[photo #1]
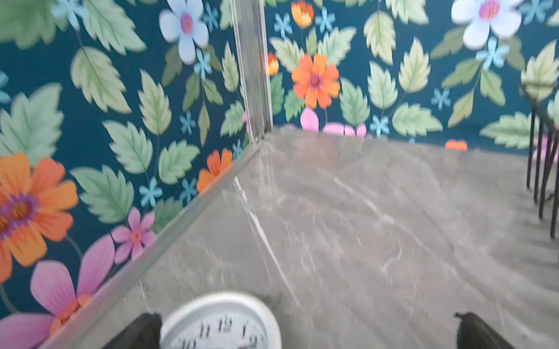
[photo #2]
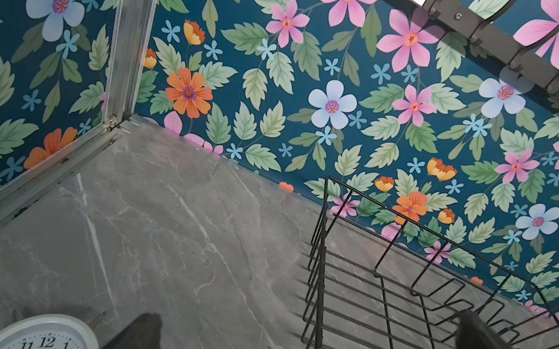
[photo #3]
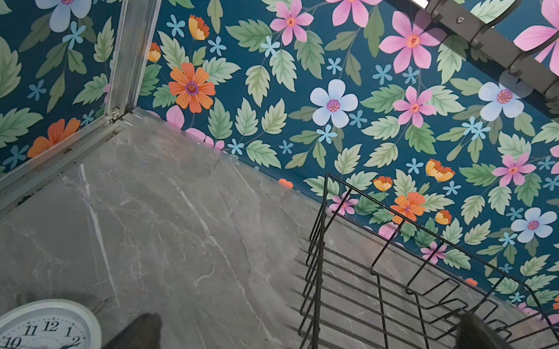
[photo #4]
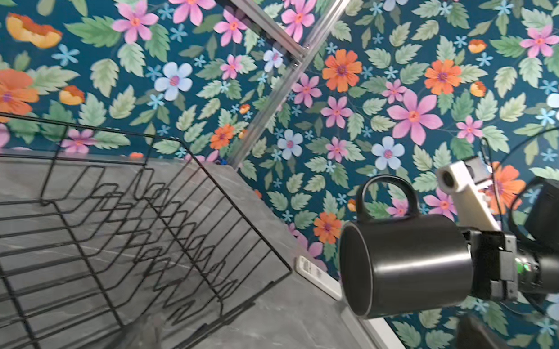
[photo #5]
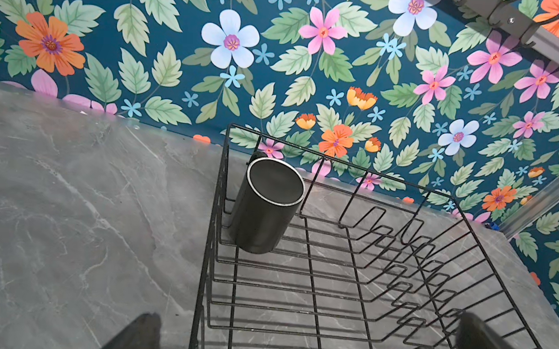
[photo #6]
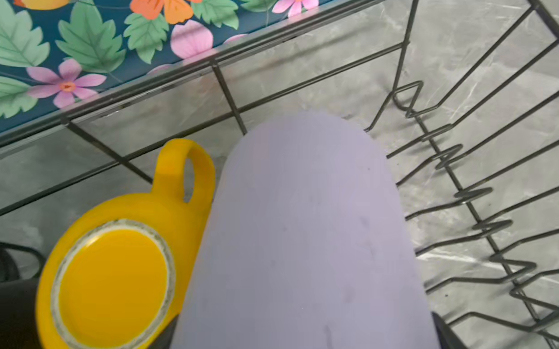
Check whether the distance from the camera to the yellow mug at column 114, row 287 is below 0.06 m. no
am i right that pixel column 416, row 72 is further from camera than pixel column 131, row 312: yes
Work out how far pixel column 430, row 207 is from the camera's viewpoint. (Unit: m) 0.256 m
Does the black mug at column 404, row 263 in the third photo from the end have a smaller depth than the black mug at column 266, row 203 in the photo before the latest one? yes
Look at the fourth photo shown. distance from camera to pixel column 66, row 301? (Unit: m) 0.374 m
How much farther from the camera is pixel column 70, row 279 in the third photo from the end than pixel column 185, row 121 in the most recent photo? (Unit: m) 0.113 m
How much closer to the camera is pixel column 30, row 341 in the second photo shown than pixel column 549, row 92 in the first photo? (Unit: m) 0.116 m
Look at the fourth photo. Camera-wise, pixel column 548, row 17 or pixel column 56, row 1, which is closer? pixel column 56, row 1
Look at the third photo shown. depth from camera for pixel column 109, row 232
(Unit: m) 0.395 m
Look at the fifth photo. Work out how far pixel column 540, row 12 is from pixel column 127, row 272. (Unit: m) 0.709 m
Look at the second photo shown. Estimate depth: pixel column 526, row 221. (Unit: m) 0.596 m
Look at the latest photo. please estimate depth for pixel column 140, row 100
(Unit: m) 0.305 m
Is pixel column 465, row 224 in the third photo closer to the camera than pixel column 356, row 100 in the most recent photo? no
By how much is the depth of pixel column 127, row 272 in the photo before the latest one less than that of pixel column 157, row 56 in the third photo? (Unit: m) 0.188 m
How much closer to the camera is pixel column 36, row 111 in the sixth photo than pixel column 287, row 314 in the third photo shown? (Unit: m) 0.094 m
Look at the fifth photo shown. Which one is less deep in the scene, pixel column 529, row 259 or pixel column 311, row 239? pixel column 311, row 239
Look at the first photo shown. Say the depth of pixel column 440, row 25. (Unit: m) 0.400 m
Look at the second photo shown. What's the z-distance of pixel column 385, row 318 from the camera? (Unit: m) 0.462 m
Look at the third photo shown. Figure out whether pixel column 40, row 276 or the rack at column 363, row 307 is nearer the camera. pixel column 40, row 276
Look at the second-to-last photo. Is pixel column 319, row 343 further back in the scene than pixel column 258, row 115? no
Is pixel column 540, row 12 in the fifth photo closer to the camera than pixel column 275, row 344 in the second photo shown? no
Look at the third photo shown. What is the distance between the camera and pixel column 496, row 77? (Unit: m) 0.473 m
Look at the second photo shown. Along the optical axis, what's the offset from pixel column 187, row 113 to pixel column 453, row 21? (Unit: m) -0.191 m
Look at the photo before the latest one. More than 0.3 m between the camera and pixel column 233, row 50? yes
